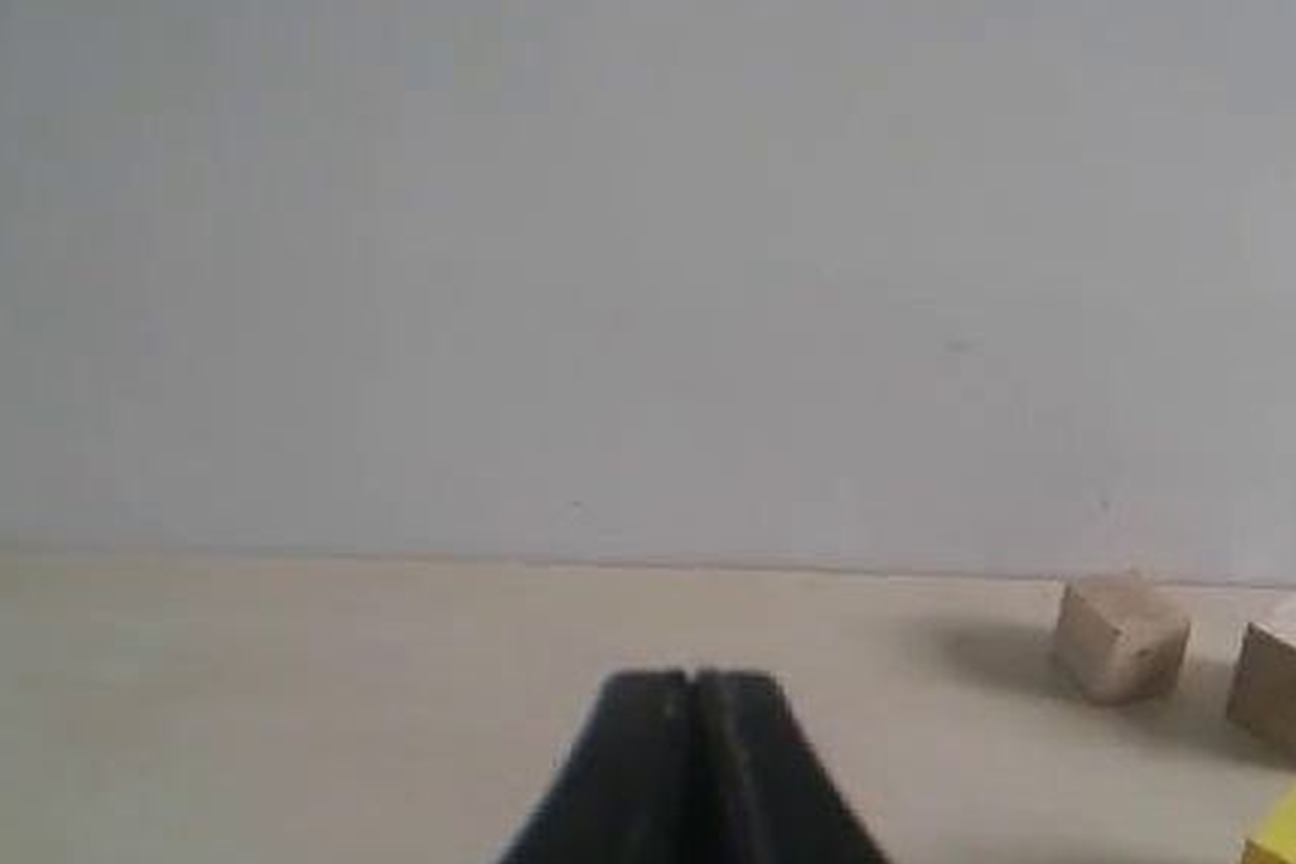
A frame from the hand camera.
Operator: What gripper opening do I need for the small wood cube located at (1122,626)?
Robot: Somewhere near 2.2 in.
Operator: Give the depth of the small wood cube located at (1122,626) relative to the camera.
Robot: I'd estimate 24.9 in.
